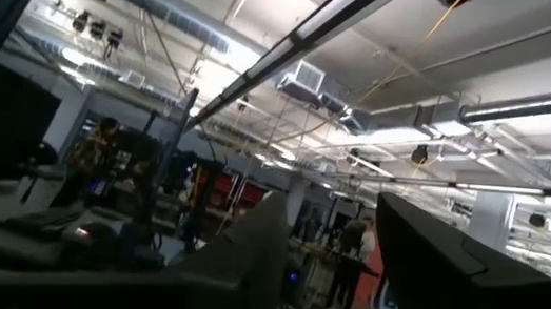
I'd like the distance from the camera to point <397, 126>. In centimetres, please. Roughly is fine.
~385 cm
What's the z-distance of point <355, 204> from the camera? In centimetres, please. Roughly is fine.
~494 cm
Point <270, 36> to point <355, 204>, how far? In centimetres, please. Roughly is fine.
~273 cm
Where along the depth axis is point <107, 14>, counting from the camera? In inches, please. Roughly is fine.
~159 in
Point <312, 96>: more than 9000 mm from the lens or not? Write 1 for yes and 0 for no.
0
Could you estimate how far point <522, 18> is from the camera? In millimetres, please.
~2227 mm
